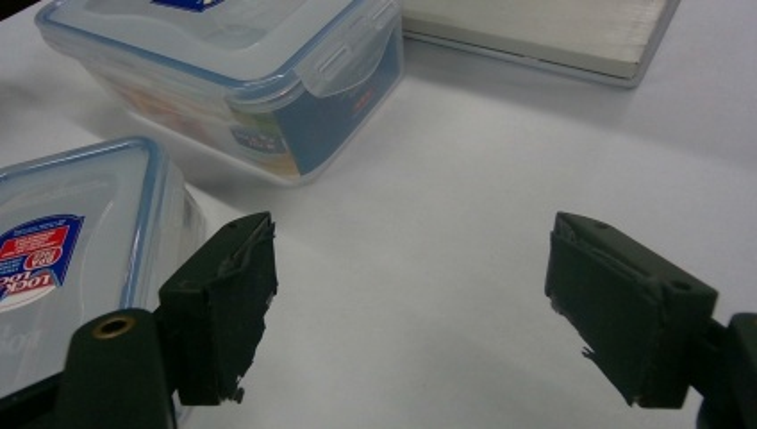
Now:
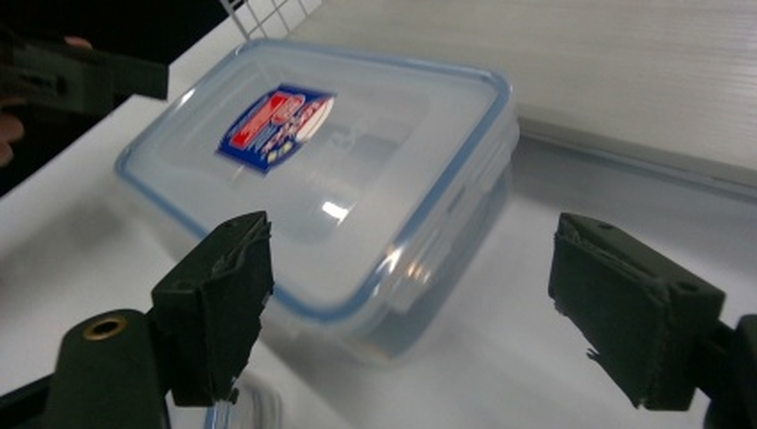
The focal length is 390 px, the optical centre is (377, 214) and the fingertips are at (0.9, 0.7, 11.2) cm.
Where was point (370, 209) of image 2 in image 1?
[292, 24]
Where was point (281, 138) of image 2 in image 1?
out of view
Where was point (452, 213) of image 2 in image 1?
[352, 28]
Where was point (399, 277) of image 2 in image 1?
[311, 69]
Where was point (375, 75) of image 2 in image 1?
out of view
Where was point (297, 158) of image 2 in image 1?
[230, 1]
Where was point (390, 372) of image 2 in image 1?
[298, 189]
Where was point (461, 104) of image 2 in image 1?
out of view
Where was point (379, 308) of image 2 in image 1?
[296, 84]
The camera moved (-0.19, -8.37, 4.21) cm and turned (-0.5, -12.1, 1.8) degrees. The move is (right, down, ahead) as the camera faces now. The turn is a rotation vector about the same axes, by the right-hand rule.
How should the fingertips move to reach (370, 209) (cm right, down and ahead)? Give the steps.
Match in image 1: (292, 24)
Lens distortion: small
Without the rotation = (292, 24) rotated by (0.5, 12.1, -1.8) degrees = (370, 26)
Disparity in y = 26 - 209 = -183 px
Pixels from centre = 26 - 214 = -188 px
Depth = (focal length * move down - pixels from centre * move ahead) / disparity = (390 * (-8.37) - (-188) * 4.21) / (-183) = (-3264.3 - (-791.48)) / (-183) = -2472.82 / (-183) = 13.5 cm
Right of the camera = (x - centre x) * depth / focal length = (370 - 377) * 13.5 / 390 = -0.2 cm
Down from the camera = (y - centre y) * depth / focal length = (209 - 214) * 13.5 / 390 = -0.2 cm
Offset = (right, down, depth) - fingertips = (-0.2, -0.2, 13.5) - (0.9, 0.7, 11.2) = (-1.1, -0.9, 2.3) cm
Is that point where the fingertips would close? no
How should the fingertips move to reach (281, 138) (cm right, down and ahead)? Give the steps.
Match in image 1: out of view, so can't triangulate
Depth ≈ 17.4 cm
Right of the camera = (x - centre x) * depth / focal length = (281 - 377) * 17.4 / 390 = -4.3 cm
Down from the camera = (y - centre y) * depth / focal length = (138 - 214) * 17.4 / 390 = -3.4 cm
Offset = (right, down, depth) - fingertips = (-4.3, -3.4, 17.4) - (0.9, 0.7, 11.2) = (-5.2, -4.1, 6.2) cm
Is that point where the fingertips would close? no
